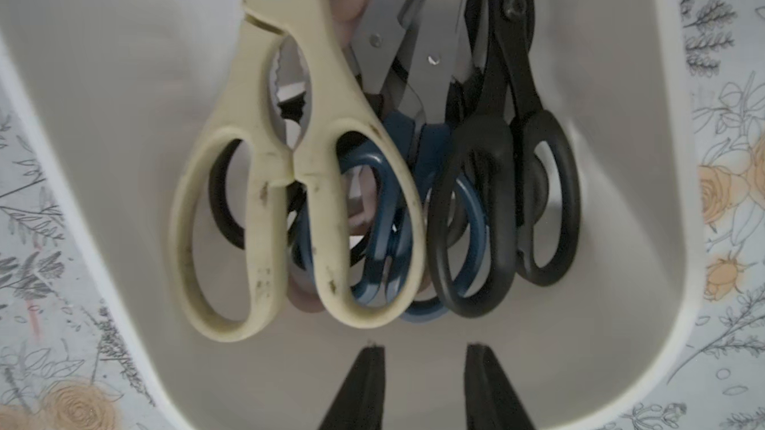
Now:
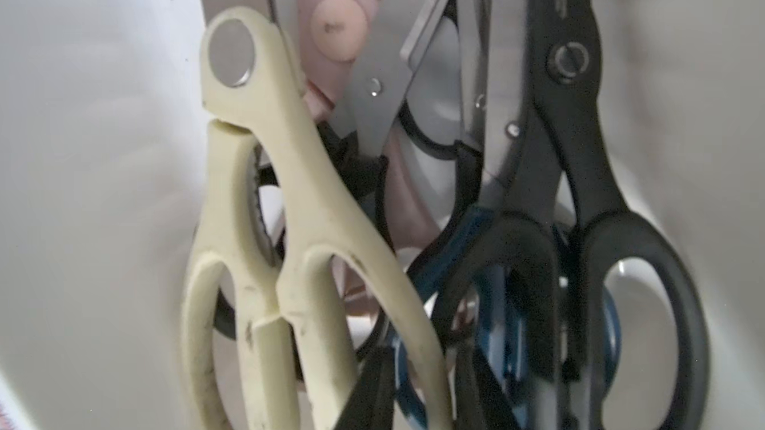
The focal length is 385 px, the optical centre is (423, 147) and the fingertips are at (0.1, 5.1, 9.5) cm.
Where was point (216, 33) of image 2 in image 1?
out of view
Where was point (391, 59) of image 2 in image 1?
[389, 19]
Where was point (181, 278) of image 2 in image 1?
[185, 154]
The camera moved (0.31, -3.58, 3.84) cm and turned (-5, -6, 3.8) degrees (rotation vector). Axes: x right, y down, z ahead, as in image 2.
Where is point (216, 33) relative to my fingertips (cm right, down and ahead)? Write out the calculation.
In image 1: out of view, so can't triangulate
Depth ≈ 8.5 cm
Right of the camera ≈ -4.6 cm
Down from the camera ≈ -2.3 cm
From the fingertips = (right, down, depth) - fingertips = (-4.6, -2.3, 8.5) - (0.1, 5.1, 9.5) = (-4.7, -7.4, -1.0) cm
Would the fingertips close on that exact spot? no
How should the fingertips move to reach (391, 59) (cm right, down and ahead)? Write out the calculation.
In image 1: (389, 19)
Lens distortion: small
With the camera's turn undone = (389, 19) rotated by (5, 6, -3.8) degrees = (419, -17)
Shift in y = -17 - 59 = -76 px
Pixels from centre = -17 - 147 = -164 px
Depth = (focal length × move down - pixels from centre × move ahead) / shift = (385 × (-3.58) - (-164) × 3.84) / (-76) = (-1378.3 - (-629.76)) / (-76) = -748.54 / (-76) = 9.8 cm
Right of the camera ≈ -0.8 cm
Down from the camera ≈ -2.1 cm
From the fingertips = (right, down, depth) - fingertips = (-0.8, -2.1, 9.8) - (0.1, 5.1, 9.5) = (-0.9, -7.2, 0.3) cm
Would the fingertips close on that exact spot? no
